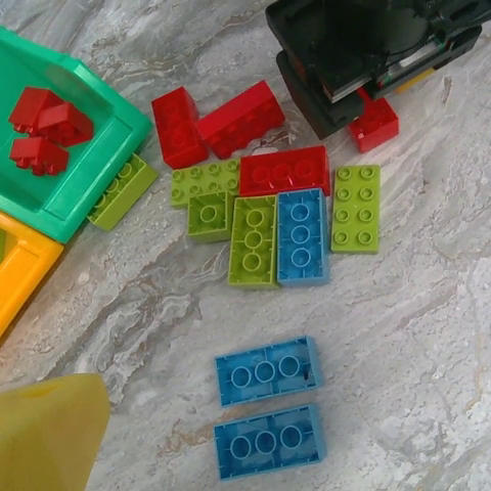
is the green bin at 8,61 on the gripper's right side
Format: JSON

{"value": false}

